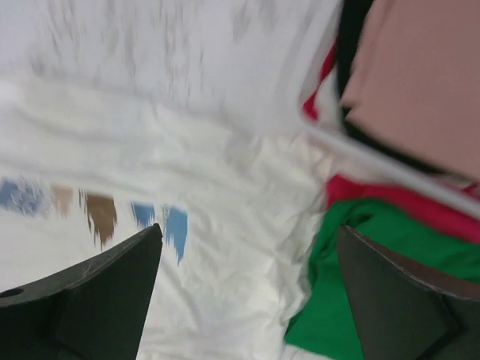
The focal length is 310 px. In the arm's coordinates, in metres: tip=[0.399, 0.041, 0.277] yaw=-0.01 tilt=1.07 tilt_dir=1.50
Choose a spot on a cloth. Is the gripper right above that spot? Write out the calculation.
Cloth: pixel (322, 329)
Spot straight below the gripper: (228, 247)
Gap right in the picture ~ 0.109 m
Gap up in the picture ~ -0.095 m
Picture right, in the arm's axes = (cos(yaw), sin(yaw)) = (cos(-0.01), sin(-0.01)) = (1.000, -0.010)
Picture up, in the arm's axes = (-sin(yaw), cos(yaw)) = (0.010, 1.000)
Move = gap right * picture right + gap up * picture up = 0.109 * (1.000, -0.010) + (-0.095) * (0.010, 1.000) = (0.108, -0.096) m
New position = tip + move = (0.399, 0.041) + (0.108, -0.096) = (0.507, -0.055) m
Distance to move = sqrt(0.108**2 + (-0.096)**2) = 0.144 m
Lined up (within 0.02 m)? 0.144 >= 0.02, so no
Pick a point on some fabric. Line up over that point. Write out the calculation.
Fabric: pixel (437, 216)
Spot straight below the gripper: (228, 247)
Gap right in the picture ~ 0.253 m
Gap up in the picture ~ 0.036 m
Picture right, in the arm's axes = (cos(yaw), sin(yaw)) = (cos(-0.01), sin(-0.01)) = (1.000, -0.010)
Picture up, in the arm's axes = (-sin(yaw), cos(yaw)) = (0.010, 1.000)
Move = gap right * picture right + gap up * picture up = 0.253 * (1.000, -0.010) + 0.036 * (0.010, 1.000) = (0.253, 0.033) m
New position = tip + move = (0.399, 0.041) + (0.253, 0.033) = (0.652, 0.074) m
Distance to move = sqrt(0.253**2 + 0.033**2) = 0.255 m
Already lined up (within 0.02 m)? 0.255 >= 0.02, so no
